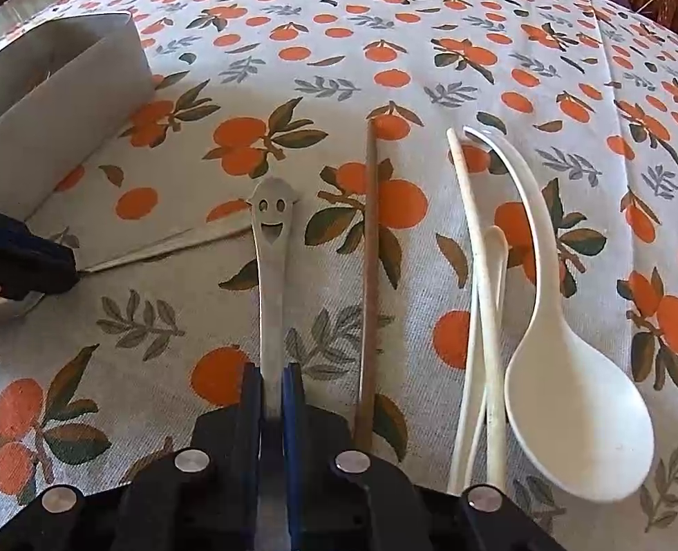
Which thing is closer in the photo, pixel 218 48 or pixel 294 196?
pixel 294 196

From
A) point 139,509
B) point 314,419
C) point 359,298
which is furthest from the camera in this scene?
point 359,298

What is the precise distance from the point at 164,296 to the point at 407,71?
19.2cm

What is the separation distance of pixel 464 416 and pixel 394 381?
0.083ft

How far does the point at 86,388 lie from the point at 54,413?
16 millimetres

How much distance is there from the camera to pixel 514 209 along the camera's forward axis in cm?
17.3

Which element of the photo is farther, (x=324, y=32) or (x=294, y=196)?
(x=324, y=32)

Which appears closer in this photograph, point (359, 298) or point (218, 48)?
point (359, 298)

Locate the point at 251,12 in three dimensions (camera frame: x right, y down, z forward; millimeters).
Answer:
(-66, -221, 303)

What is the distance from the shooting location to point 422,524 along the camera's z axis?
0.211 ft

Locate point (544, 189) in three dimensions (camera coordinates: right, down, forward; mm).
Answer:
(98, -39, 181)

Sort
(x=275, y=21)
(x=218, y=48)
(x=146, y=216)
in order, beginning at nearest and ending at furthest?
(x=146, y=216), (x=218, y=48), (x=275, y=21)

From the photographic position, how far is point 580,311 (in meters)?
0.14

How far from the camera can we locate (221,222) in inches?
6.61

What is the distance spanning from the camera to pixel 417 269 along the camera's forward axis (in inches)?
6.12

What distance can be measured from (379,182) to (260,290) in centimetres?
7.2

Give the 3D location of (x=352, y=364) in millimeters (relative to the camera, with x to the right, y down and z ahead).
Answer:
(5, 28, 134)

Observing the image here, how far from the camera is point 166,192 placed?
179 mm

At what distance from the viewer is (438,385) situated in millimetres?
130

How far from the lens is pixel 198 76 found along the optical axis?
0.24m

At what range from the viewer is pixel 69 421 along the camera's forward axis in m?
0.12

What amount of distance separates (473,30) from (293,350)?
11.25 inches

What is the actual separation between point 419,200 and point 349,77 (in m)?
0.11
